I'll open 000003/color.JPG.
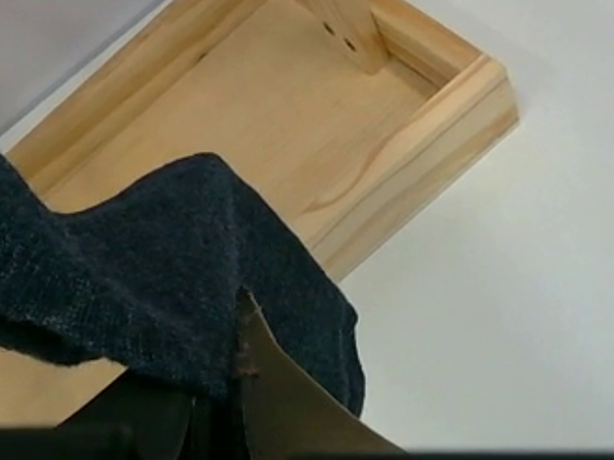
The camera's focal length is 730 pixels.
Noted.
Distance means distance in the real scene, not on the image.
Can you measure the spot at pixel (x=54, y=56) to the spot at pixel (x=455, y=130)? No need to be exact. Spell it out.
sixteen inches
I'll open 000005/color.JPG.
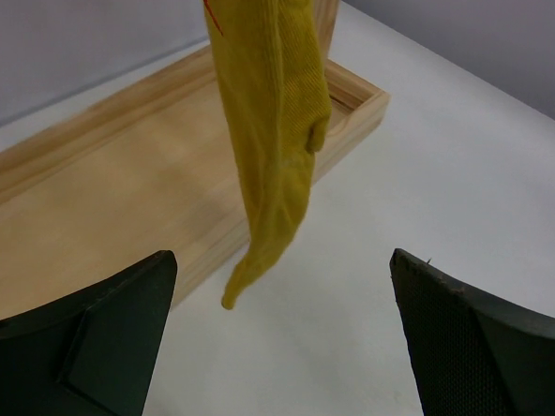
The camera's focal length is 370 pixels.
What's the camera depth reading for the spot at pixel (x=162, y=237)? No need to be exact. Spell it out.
fifteen inches
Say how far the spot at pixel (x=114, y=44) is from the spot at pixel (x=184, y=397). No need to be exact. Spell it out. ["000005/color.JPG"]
nineteen inches
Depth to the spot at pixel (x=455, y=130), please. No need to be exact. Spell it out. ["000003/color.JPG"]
sixteen inches
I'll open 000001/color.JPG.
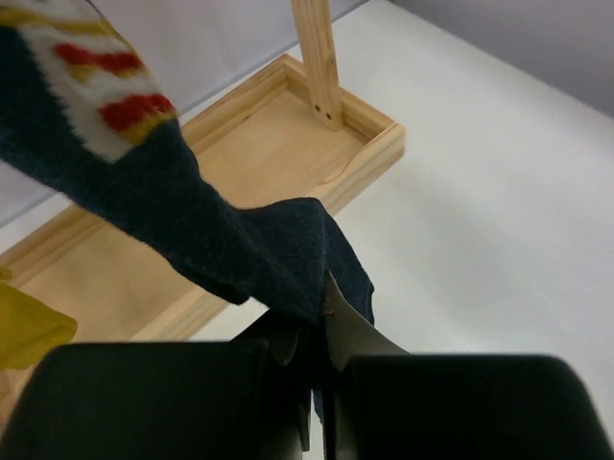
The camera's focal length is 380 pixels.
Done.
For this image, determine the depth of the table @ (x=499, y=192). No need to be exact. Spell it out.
seventeen inches
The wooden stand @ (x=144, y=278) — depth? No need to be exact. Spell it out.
eighteen inches
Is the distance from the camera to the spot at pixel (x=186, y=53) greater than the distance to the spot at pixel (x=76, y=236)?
yes
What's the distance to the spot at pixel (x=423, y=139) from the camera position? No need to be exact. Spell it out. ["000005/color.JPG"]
twenty inches
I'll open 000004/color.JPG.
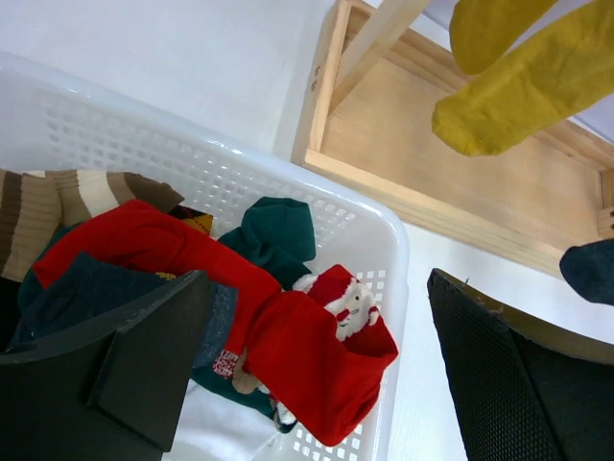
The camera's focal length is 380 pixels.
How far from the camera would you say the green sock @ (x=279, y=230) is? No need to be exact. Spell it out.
thirteen inches
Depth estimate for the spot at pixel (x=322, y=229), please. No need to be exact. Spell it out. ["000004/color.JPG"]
fourteen inches
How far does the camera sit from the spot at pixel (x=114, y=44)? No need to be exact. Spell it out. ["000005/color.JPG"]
twenty-one inches
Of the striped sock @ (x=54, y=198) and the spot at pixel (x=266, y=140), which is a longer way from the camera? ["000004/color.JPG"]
the spot at pixel (x=266, y=140)
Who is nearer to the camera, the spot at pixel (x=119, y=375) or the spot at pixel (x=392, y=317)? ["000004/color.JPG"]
the spot at pixel (x=119, y=375)
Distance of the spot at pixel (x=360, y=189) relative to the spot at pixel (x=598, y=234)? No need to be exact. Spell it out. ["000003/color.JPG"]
five inches
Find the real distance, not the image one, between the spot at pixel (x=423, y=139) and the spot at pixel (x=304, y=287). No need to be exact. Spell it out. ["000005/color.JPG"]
eleven inches
